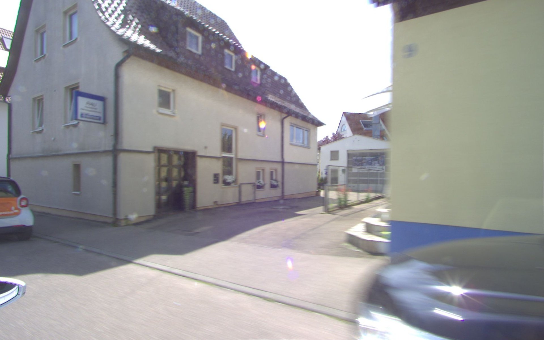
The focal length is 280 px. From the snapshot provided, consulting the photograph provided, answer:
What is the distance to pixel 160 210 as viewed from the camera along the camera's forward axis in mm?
9455

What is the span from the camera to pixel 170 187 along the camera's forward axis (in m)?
9.75

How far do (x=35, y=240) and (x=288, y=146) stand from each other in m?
12.2

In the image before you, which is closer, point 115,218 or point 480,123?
point 480,123

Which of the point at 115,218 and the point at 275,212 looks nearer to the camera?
the point at 115,218

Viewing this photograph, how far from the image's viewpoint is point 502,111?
3603mm

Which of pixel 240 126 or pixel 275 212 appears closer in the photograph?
pixel 275 212

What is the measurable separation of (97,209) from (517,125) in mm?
10098

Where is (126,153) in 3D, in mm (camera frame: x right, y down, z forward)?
(-4236, -610, 8068)

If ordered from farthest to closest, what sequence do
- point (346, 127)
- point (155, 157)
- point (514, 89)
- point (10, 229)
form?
1. point (346, 127)
2. point (155, 157)
3. point (10, 229)
4. point (514, 89)

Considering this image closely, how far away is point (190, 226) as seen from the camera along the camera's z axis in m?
7.80

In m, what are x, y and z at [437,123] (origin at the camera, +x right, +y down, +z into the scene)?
(2.37, -0.71, 3.99)

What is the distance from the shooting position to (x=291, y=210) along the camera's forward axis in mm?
11379

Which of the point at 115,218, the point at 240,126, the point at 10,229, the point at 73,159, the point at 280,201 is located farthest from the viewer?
the point at 280,201

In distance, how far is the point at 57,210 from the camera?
10273 mm

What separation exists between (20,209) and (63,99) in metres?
5.11

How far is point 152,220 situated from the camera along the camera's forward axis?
866 cm

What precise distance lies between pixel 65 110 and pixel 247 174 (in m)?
7.24

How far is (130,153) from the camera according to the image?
818 centimetres

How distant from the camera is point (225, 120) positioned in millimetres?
11720

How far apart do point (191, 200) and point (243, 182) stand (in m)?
3.18

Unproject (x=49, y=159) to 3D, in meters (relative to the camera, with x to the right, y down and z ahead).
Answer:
(-8.41, -0.58, 10.50)

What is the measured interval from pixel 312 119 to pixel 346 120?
1420 inches
